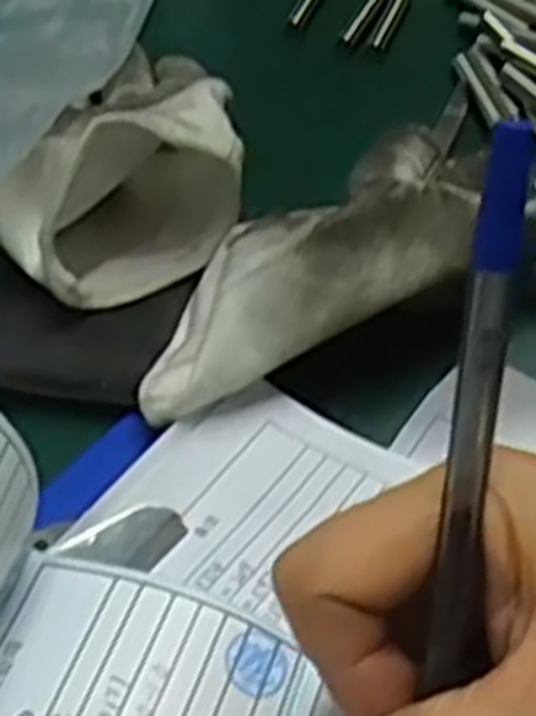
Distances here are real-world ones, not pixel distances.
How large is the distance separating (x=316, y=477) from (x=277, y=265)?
56 millimetres

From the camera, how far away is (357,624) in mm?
205

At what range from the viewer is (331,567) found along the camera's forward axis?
204 millimetres

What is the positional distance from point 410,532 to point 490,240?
0.056 metres

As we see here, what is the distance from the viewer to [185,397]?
29.8cm

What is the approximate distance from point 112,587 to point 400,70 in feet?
0.864

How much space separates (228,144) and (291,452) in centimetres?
9.0

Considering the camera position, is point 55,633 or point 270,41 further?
point 270,41

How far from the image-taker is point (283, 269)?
300 mm

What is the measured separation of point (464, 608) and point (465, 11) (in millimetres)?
322

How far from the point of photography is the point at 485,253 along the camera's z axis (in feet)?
0.590

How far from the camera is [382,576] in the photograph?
0.663 ft

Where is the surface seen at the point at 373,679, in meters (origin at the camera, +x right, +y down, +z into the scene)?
(0.020, 0.059, 0.208)

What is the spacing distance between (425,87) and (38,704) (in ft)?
0.941

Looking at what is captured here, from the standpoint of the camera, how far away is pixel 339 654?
0.678 ft

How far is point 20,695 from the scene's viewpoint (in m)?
0.243

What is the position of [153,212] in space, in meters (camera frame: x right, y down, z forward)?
(-0.035, -0.045, 0.363)

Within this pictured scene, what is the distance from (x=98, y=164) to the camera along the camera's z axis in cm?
32.6

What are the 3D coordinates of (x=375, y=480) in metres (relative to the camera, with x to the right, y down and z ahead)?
(0.028, 0.032, 0.293)
